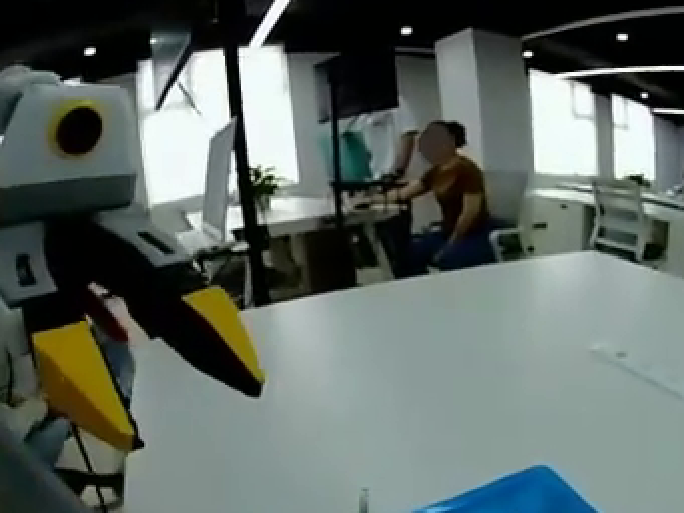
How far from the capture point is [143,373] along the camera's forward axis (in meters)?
0.528

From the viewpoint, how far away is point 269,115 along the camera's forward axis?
409.6 cm

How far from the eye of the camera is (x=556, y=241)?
3.034m

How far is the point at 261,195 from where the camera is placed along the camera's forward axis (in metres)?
3.075

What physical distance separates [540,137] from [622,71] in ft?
5.000

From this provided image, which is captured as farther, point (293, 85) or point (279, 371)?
point (293, 85)

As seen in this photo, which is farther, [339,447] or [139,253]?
[339,447]

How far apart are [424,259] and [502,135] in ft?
7.678

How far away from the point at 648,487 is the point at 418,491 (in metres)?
0.197

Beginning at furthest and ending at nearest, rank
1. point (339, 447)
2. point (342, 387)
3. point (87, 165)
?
point (342, 387) > point (339, 447) > point (87, 165)

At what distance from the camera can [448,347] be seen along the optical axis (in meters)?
0.531

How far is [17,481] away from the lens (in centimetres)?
19.1

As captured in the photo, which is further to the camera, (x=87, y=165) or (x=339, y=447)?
(x=339, y=447)

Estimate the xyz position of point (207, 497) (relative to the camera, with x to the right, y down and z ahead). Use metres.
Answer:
(-0.112, 0.190, 0.288)

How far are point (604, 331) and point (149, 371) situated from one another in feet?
2.186

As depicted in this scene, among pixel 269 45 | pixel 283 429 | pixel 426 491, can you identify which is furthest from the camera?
pixel 269 45

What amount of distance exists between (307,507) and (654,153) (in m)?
7.618

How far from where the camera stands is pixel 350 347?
556 mm

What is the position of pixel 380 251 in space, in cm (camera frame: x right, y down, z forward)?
(21.8, -3.0, 243.5)

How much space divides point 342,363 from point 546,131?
17.148 ft

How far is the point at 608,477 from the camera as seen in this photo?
0.844 feet

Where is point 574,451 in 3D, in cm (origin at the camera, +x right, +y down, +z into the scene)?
(20.4, 16.1, 29.7)

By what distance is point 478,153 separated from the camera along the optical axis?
3.869 metres
